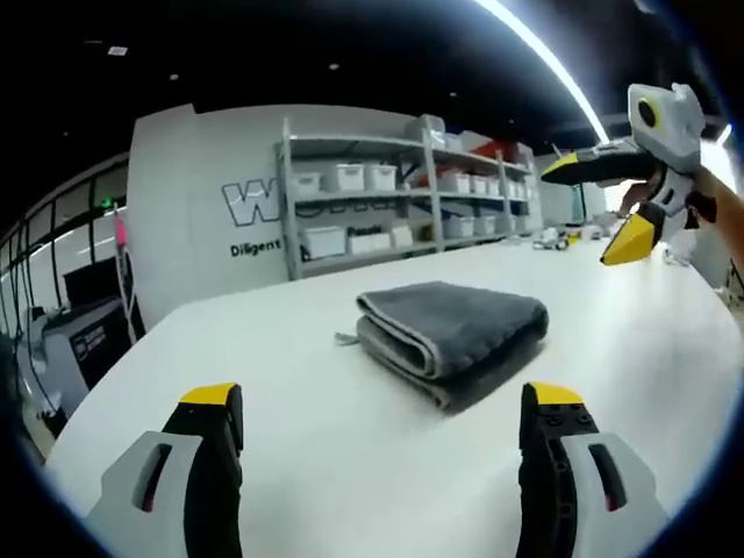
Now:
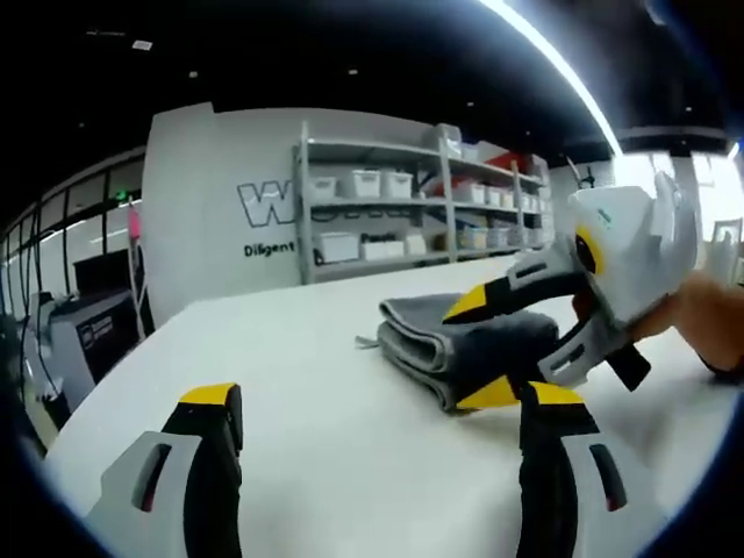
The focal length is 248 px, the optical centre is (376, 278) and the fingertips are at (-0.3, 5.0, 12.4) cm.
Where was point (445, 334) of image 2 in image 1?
[429, 325]
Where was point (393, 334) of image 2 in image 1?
[374, 328]
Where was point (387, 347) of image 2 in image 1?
[369, 342]
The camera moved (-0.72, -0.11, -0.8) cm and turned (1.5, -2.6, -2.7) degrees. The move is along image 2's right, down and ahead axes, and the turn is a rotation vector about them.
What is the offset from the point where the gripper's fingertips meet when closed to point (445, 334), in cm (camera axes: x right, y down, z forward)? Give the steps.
Same point in image 1: (429, 325)
Lens distortion: small
With the camera's turn undone = (429, 325) rotated by (-1.5, 2.6, 2.7) degrees = (439, 335)
Disparity in x = 439 - 445 = -6 px, too small to triangulate
Depth: about 20.2 cm
Right of the camera: about 5.9 cm
Down from the camera: about 4.7 cm
From the fingertips = (right, down, depth) - fingertips = (5.9, 4.7, 20.2) - (-0.3, 5.0, 12.4) = (6.2, -0.3, 7.8) cm
Between the fingers? no
